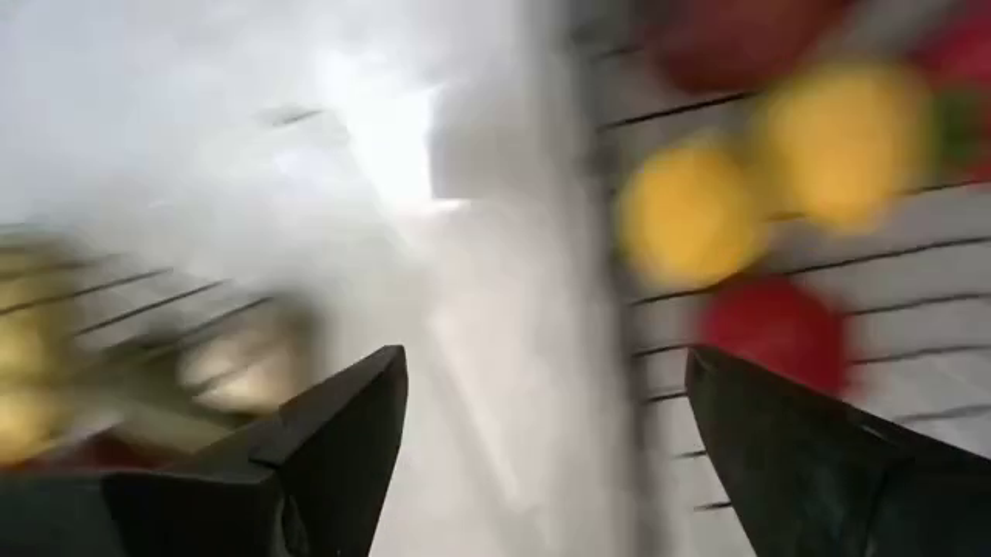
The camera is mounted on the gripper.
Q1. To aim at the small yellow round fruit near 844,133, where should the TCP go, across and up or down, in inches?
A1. The in-plane displacement between the gripper axis and the small yellow round fruit near 844,133 amounts to 4.4 inches to the right and 1.8 inches up.

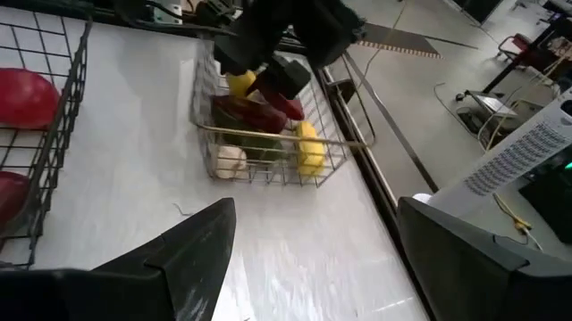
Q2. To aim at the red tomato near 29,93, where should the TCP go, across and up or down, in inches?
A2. The in-plane displacement between the gripper axis and the red tomato near 29,93 amounts to 12.2 inches to the left and 0.5 inches up.

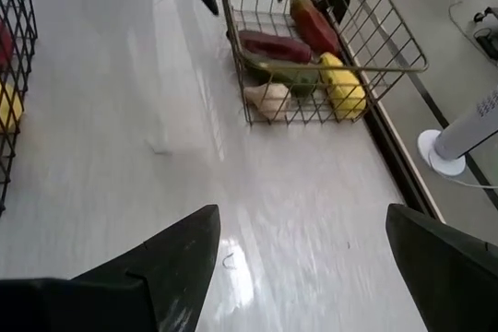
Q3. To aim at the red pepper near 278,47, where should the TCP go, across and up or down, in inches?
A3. The in-plane displacement between the gripper axis and the red pepper near 278,47 amounts to 0.2 inches to the left and 2.6 inches up.

